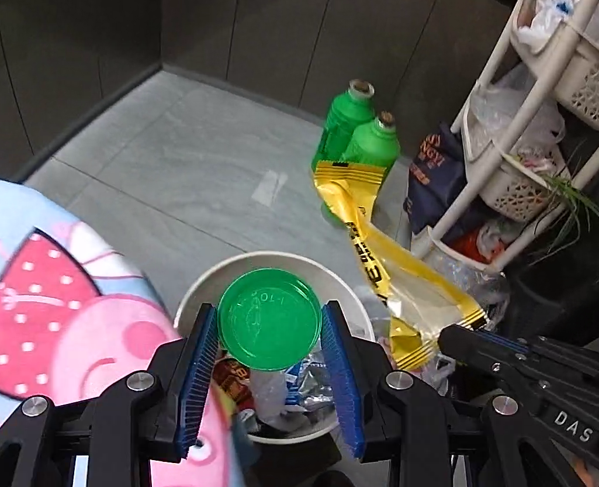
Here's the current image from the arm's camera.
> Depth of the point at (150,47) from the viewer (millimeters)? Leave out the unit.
1160
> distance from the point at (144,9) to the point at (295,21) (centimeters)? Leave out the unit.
54.8
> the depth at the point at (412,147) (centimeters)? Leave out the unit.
123.2
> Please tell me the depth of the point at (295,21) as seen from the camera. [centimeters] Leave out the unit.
100.2
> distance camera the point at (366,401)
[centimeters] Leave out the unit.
8.4
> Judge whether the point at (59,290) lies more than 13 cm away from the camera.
yep
